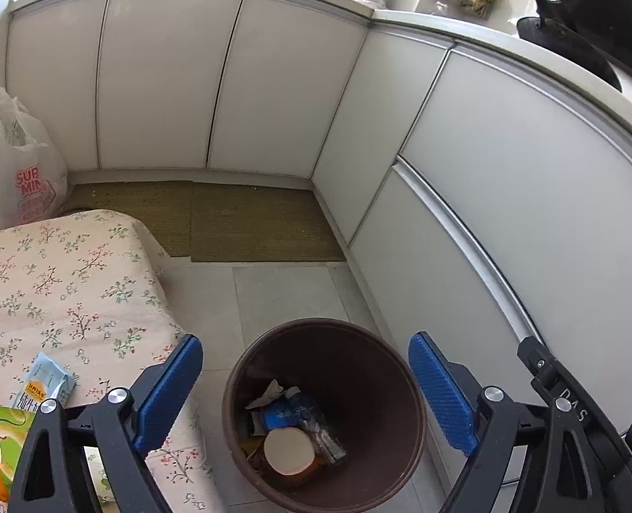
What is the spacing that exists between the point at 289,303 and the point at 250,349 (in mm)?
436

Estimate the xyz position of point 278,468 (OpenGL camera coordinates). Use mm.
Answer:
(-59, -348, -357)

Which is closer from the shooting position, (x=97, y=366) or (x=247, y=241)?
(x=97, y=366)

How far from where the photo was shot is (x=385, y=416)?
0.370m

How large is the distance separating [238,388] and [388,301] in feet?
1.536

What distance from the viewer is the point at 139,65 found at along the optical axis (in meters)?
0.547

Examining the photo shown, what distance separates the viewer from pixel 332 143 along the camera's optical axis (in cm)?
92.3

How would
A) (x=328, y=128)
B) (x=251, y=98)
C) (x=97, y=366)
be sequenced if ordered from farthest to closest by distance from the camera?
(x=328, y=128) → (x=251, y=98) → (x=97, y=366)

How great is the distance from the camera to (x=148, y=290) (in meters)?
0.349

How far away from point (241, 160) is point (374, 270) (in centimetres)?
60.9

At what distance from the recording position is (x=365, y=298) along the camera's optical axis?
0.804 meters

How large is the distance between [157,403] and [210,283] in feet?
2.197

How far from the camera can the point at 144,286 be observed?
0.349 meters

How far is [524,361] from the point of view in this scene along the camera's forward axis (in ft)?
0.486

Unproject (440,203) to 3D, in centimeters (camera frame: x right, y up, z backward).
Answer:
(24.8, 10.6, -51.0)

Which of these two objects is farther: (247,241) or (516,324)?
(247,241)

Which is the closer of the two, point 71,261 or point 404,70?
point 71,261

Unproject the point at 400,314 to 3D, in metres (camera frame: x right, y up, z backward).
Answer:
(0.198, -0.134, -0.622)

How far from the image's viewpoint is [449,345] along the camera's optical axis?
0.480 meters

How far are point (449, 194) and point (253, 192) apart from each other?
75.2cm

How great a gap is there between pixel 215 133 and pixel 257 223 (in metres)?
0.343

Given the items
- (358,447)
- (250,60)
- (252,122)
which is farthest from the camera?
(252,122)

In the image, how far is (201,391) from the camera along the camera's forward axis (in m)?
0.499
